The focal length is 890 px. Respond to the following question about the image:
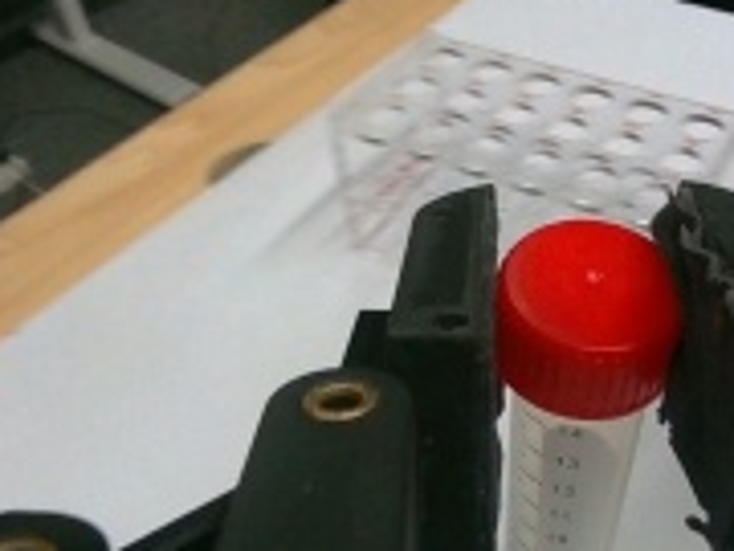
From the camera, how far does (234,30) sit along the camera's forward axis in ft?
6.029

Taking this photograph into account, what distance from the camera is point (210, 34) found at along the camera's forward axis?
1.841 m

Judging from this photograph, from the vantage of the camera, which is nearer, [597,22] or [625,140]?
[625,140]

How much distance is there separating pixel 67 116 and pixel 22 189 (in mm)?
214

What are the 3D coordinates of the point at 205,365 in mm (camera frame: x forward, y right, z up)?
(378, -64, -36)

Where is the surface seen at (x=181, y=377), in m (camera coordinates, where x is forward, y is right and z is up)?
(0.375, -0.073, -0.041)

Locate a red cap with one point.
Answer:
(585, 316)

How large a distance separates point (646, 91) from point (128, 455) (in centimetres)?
24.8

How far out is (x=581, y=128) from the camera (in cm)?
34.6

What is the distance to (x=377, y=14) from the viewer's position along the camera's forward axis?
610mm

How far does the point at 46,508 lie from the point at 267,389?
0.087 meters

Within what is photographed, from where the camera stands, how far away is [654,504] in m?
0.301

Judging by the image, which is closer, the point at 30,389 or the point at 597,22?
the point at 30,389

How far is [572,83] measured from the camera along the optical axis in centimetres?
36.5

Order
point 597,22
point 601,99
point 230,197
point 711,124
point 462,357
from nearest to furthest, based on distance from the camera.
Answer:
point 462,357 → point 711,124 → point 601,99 → point 230,197 → point 597,22

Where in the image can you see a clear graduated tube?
(564, 540)

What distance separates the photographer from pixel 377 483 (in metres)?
0.064

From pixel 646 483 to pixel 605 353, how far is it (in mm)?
242

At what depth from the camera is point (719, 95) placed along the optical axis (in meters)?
0.460
